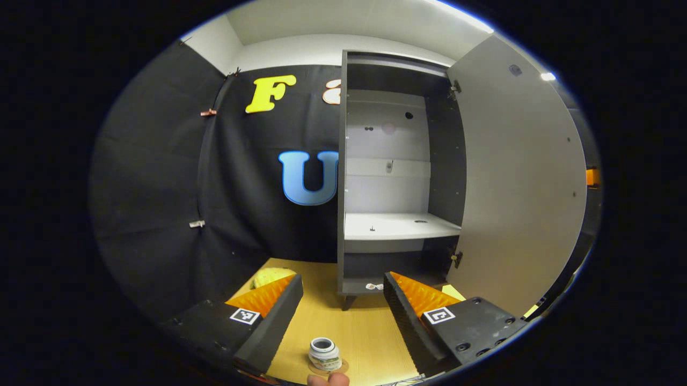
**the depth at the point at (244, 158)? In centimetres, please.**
about 78.3 cm

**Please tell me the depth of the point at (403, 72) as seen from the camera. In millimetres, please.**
about 397 mm

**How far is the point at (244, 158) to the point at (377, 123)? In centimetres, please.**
about 68.2 cm

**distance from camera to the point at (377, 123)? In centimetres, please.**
about 63.8 cm

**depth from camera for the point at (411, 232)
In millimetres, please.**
about 403 mm

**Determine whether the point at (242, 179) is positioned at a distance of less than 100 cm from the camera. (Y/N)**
Y

